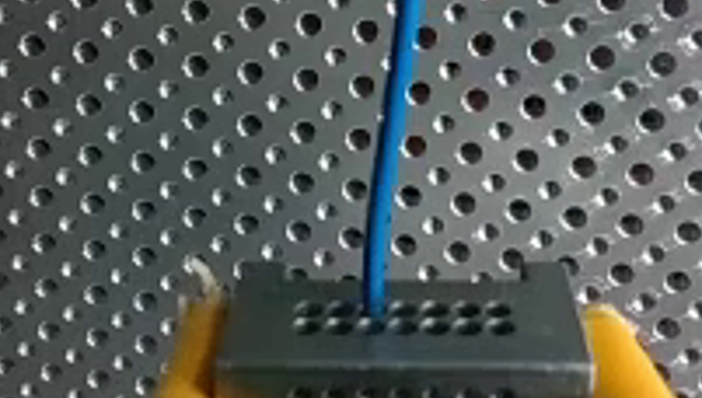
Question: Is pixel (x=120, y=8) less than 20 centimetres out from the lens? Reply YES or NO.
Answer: NO

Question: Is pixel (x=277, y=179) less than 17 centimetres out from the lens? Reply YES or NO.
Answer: NO

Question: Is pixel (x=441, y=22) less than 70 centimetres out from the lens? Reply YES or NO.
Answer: YES

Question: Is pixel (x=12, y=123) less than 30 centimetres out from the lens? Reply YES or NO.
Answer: NO

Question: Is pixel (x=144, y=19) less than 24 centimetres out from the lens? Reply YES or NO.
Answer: NO

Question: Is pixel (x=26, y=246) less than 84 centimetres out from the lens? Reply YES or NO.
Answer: YES

